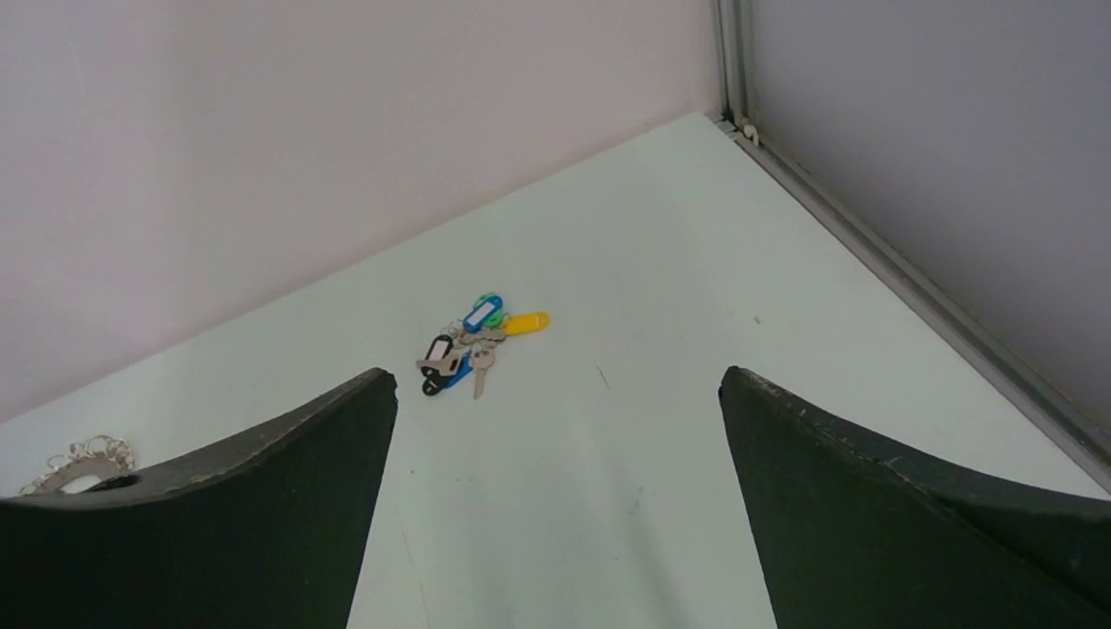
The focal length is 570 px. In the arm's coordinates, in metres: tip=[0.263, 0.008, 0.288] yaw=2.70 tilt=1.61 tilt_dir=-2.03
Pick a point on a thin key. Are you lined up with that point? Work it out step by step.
Thin key: at (484, 354)
Going straight down, the gripper lands at: (706, 628)
Error right in the image ≈ -0.169 m
Error up in the image ≈ 0.247 m
Image right, in the arm's axes = (cos(yaw), sin(yaw)) = (cos(2.70), sin(2.70)) = (-0.904, 0.427)
Image up, in the arm's axes = (-sin(yaw), cos(yaw)) = (-0.427, -0.904)
Move = error right * image right + error up * image up = -0.169 * (-0.904, 0.427) + 0.247 * (-0.427, -0.904) = (0.047, -0.295) m
Target = tip + move = (0.263, 0.008) + (0.047, -0.295) = (0.310, -0.287) m
Distance to move = sqrt(0.047^2 + (-0.295)^2) = 0.299 m
Lined up (within 0.02 m)? 0.299 >= 0.02, so no
